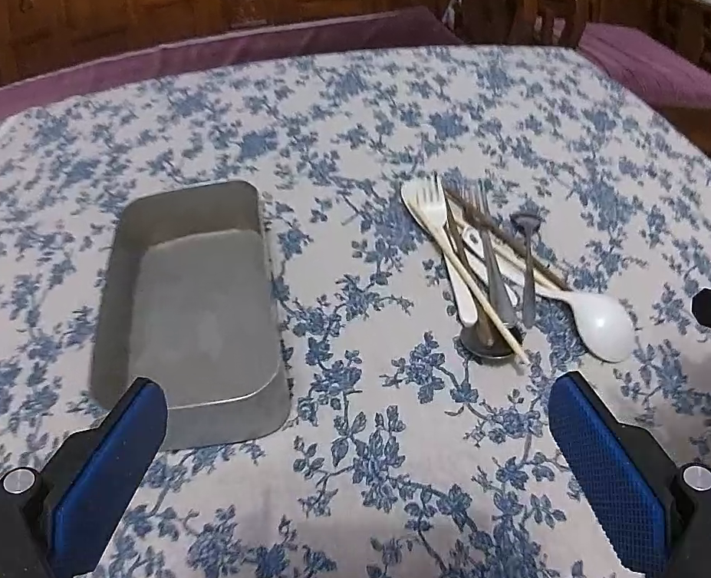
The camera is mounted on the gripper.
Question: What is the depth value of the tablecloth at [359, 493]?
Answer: ~0.263 m.

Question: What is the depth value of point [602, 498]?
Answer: ~0.086 m.

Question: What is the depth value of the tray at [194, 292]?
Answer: ~0.369 m.

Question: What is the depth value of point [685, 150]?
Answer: ~0.521 m.

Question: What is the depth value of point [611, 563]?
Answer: ~0.218 m.

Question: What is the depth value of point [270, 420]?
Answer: ~0.280 m.

